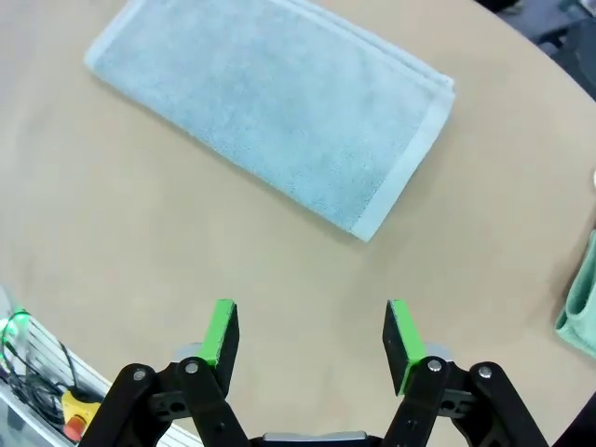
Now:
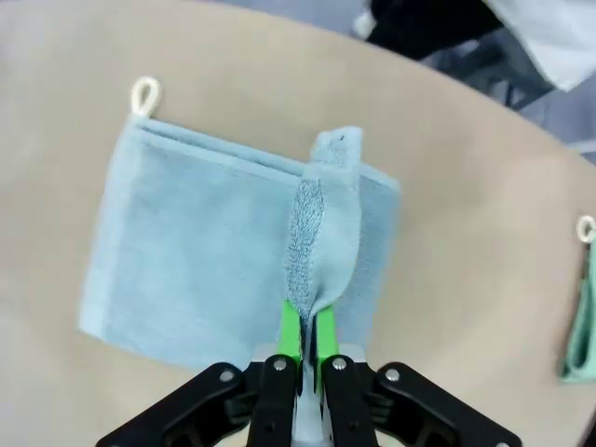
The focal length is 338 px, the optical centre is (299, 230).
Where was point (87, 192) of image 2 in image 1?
[179, 26]
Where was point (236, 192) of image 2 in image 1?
[286, 41]
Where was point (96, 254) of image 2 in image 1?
[170, 67]
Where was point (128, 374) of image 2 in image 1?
[155, 165]
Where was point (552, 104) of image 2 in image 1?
out of view
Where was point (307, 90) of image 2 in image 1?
out of view
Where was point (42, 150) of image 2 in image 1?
out of view
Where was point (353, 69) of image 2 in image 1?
out of view
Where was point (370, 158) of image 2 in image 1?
[392, 44]
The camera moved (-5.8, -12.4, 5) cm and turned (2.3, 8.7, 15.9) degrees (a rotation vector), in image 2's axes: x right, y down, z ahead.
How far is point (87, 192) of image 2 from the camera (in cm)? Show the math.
In image 1: (179, 26)
Lens distortion: too large to triangulate
Depth ≈ 22.2 cm
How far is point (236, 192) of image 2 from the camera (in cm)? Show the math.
In image 1: (286, 41)
Lens distortion: too large to triangulate
Depth ≈ 23.3 cm
